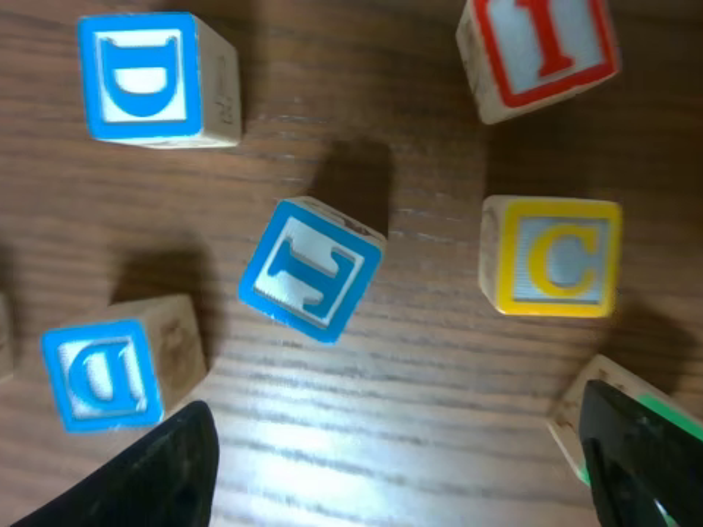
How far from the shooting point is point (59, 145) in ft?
0.522

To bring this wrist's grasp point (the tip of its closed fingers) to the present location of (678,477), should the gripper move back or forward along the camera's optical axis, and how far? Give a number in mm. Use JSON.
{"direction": "back", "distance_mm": 33}

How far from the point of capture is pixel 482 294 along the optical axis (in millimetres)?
151

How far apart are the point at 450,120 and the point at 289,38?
0.055 meters

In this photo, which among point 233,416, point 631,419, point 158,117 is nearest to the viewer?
point 631,419

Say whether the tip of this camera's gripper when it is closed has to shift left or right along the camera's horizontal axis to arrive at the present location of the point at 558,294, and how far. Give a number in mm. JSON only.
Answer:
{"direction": "right", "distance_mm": 47}

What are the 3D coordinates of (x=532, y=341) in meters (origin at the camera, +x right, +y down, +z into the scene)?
(0.059, 0.026, 0.151)

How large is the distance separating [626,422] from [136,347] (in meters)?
0.119

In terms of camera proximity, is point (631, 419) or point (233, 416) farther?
point (233, 416)

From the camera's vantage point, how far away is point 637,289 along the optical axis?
145 mm

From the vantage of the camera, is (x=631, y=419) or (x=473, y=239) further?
(x=473, y=239)

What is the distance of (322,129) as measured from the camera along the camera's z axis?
0.149m

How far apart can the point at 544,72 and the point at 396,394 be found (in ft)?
0.351

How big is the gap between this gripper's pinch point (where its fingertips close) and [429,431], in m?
0.072

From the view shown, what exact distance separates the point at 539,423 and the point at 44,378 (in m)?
0.172

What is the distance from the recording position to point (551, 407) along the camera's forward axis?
0.505 feet

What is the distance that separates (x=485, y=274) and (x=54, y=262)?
142 millimetres

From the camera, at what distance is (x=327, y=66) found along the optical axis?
0.478ft

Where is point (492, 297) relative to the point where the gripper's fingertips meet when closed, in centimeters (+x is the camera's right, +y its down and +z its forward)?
(3.1, -2.5, 3.0)

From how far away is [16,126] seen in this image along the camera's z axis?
160 mm

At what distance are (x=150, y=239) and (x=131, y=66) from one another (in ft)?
0.190

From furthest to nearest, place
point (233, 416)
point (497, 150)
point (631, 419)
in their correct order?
1. point (233, 416)
2. point (497, 150)
3. point (631, 419)

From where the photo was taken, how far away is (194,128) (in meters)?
0.122

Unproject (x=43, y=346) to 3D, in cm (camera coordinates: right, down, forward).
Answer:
(-8.6, 2.3, 13.7)

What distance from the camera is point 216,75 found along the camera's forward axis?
131mm

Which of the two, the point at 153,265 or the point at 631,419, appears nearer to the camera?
the point at 631,419

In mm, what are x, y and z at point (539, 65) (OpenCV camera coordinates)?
(45, -48, 111)
